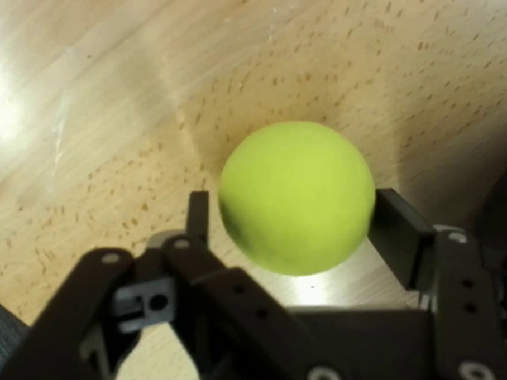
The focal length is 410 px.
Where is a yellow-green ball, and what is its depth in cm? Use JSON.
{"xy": [297, 197], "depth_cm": 13.5}
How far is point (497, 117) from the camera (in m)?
0.18
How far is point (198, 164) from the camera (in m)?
0.18
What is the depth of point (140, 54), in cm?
15.9
